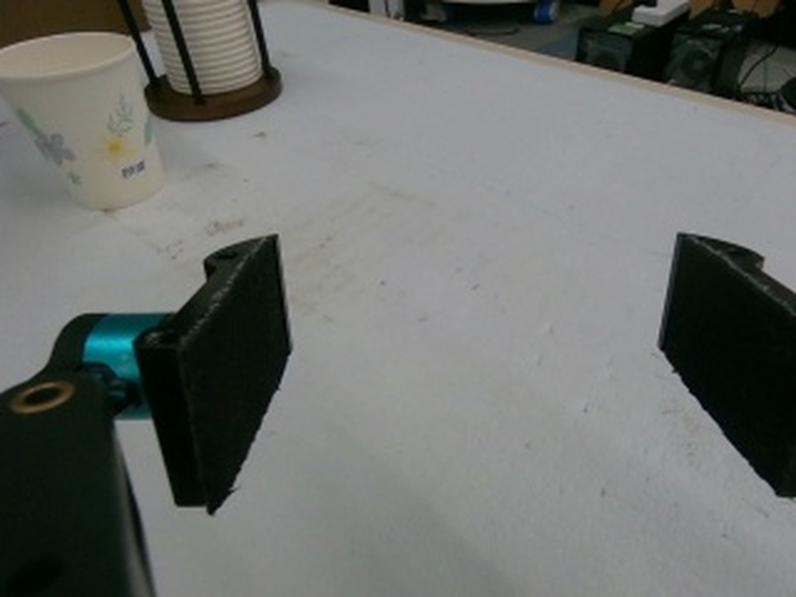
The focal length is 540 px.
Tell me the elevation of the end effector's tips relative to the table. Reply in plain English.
The fingertips are 8.9 centimetres off the table.
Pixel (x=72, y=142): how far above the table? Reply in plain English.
Pixel (x=72, y=142) is 4.5 centimetres above the table.
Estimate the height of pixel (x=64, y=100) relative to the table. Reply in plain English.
Pixel (x=64, y=100) is 6.7 centimetres above the table.
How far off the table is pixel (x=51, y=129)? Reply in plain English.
Relative to the table, the height of pixel (x=51, y=129) is 5.3 centimetres.
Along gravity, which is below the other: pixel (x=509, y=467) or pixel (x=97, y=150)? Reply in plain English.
The one that's lower is pixel (x=509, y=467).
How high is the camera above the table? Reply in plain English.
The camera is 17.0 centimetres above the table.
